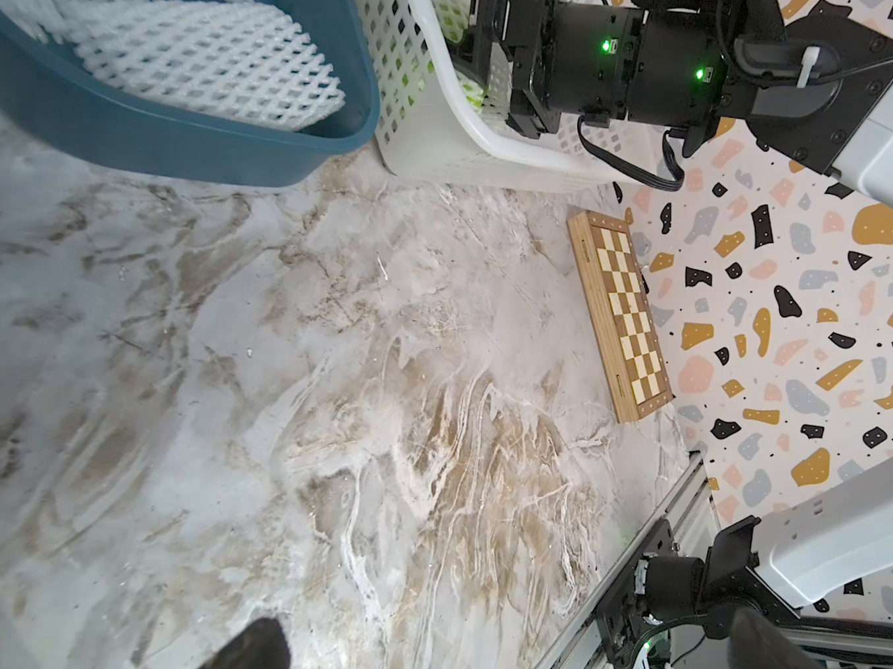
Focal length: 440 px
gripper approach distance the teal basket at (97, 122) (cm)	12.8
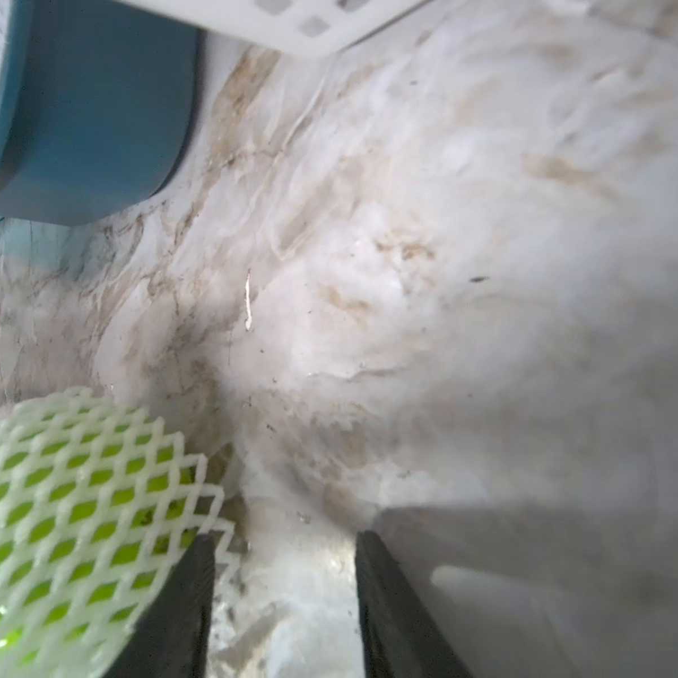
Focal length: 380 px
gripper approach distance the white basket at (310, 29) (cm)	5.1
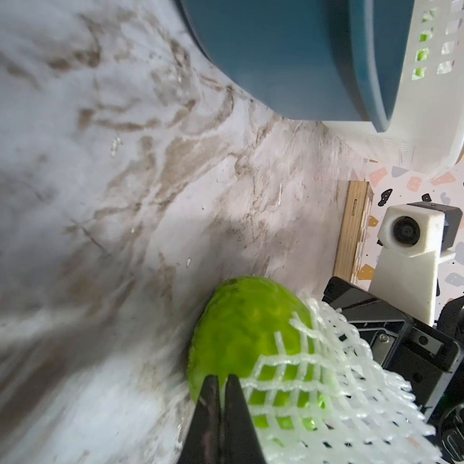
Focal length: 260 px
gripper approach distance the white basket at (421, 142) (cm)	12.6
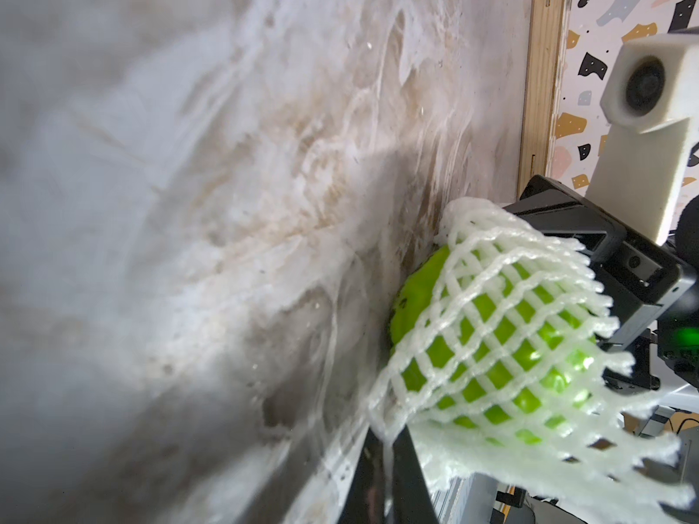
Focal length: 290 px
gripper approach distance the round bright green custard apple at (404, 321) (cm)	2.4
